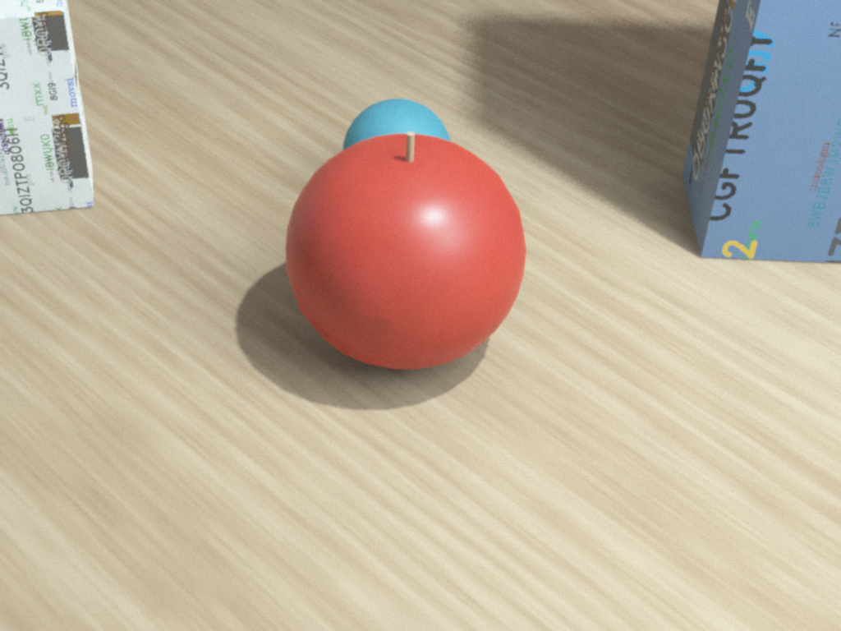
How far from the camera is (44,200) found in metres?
0.509

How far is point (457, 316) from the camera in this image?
16.29 inches

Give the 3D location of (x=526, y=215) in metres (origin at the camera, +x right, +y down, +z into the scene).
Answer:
(0.042, -0.040, 0.523)

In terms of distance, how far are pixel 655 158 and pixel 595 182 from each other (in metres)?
0.033

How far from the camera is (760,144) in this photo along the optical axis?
0.472 metres

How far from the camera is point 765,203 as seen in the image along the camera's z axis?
48.9cm

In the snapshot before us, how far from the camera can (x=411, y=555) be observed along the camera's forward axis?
395mm

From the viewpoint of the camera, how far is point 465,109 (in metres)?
0.579

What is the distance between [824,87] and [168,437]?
253 mm

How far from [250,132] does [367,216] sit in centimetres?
16.8

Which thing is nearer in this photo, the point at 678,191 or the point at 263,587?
the point at 263,587

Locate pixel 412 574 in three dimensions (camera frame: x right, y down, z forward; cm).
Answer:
(-0.2, 7.7, 38.9)

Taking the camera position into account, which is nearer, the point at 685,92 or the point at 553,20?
the point at 685,92

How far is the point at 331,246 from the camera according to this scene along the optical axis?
41.1 centimetres

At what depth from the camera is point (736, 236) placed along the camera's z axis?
1.638ft

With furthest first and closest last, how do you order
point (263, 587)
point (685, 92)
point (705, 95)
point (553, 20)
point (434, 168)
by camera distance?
point (553, 20), point (685, 92), point (705, 95), point (434, 168), point (263, 587)

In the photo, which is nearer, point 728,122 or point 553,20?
point 728,122

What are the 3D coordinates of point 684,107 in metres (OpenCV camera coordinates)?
(0.118, -0.093, 0.587)

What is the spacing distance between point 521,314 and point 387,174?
9.1 cm

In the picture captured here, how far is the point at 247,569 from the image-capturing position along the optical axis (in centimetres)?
38.8

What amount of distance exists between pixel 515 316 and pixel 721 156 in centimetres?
9.5

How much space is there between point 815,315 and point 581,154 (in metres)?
0.126

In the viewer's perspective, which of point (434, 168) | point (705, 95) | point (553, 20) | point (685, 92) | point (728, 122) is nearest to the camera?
point (434, 168)
